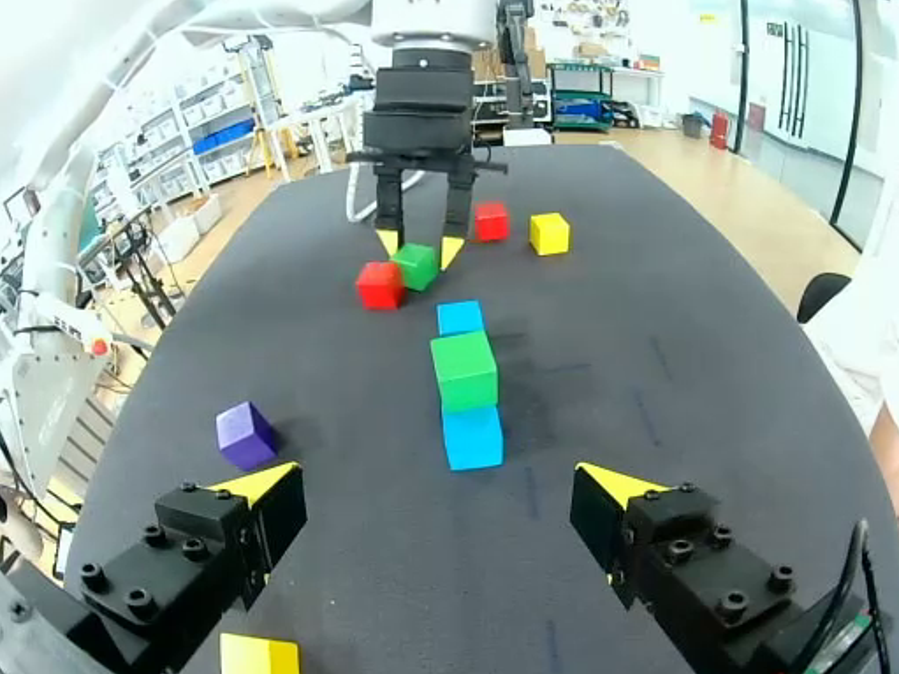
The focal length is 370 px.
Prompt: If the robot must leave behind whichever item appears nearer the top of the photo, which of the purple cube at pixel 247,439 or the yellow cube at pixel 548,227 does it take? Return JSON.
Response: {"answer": "the purple cube"}

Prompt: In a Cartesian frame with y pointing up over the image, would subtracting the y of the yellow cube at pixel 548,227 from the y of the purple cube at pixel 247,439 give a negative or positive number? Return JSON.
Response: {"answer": "negative"}

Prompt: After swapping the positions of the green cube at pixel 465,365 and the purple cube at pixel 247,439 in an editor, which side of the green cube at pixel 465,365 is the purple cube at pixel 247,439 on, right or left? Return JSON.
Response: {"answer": "right"}

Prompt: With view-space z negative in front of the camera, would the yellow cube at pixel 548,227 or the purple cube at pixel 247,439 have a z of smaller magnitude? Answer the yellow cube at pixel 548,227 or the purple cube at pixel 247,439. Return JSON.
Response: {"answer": "the purple cube"}

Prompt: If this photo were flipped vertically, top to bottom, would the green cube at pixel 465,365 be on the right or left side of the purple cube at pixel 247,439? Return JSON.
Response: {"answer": "right"}

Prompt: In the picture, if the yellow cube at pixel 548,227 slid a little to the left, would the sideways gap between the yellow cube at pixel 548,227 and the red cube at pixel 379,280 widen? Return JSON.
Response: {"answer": "no"}

